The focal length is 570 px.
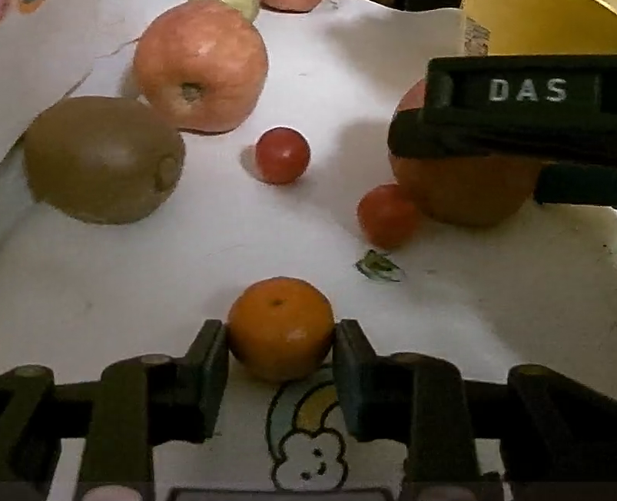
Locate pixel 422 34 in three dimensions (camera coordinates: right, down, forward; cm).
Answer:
(9.3, -17.1, 42.9)

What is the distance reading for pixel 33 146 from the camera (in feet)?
0.642

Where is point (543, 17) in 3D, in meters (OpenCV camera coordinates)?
(0.106, -0.101, 0.224)

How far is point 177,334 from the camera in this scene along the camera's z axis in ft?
0.598

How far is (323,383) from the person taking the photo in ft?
0.575

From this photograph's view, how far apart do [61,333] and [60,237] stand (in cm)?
4.9

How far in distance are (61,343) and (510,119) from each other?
149 millimetres

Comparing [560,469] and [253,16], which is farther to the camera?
[253,16]

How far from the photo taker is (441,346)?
0.192 m

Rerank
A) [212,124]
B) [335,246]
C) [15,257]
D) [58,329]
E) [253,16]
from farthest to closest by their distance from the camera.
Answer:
[253,16] → [212,124] → [335,246] → [15,257] → [58,329]

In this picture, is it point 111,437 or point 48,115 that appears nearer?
point 111,437

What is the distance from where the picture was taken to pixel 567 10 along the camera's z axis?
21.1 cm

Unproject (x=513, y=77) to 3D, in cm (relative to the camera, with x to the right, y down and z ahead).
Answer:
(5.3, -4.3, 13.5)

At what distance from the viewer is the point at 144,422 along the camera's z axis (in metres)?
0.082

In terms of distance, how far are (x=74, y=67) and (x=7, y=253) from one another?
0.286 ft

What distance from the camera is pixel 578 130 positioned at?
12.5 centimetres

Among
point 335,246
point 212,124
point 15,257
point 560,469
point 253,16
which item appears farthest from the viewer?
point 253,16

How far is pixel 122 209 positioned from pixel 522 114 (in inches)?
5.71

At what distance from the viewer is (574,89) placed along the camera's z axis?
0.410 feet

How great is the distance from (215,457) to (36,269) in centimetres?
9.9

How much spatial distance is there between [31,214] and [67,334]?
67 mm

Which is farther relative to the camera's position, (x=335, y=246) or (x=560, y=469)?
(x=335, y=246)

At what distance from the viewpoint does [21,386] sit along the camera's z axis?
0.089m
